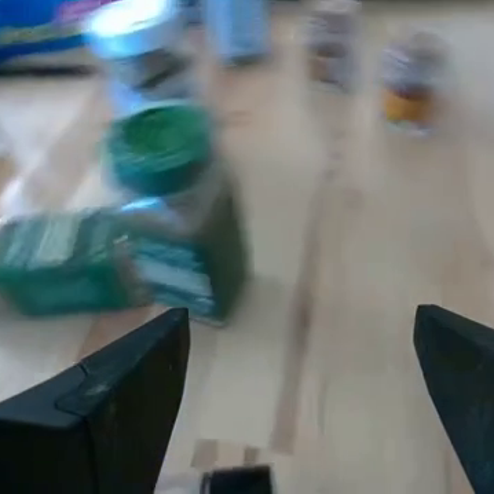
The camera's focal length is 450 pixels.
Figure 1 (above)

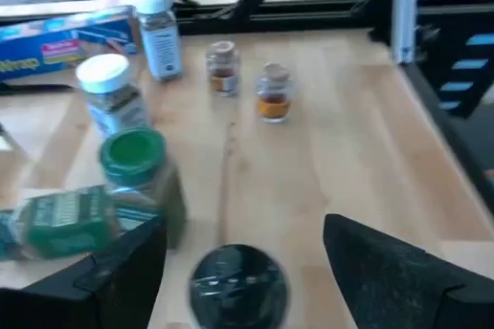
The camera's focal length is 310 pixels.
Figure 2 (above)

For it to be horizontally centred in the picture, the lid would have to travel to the right.
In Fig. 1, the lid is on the left.
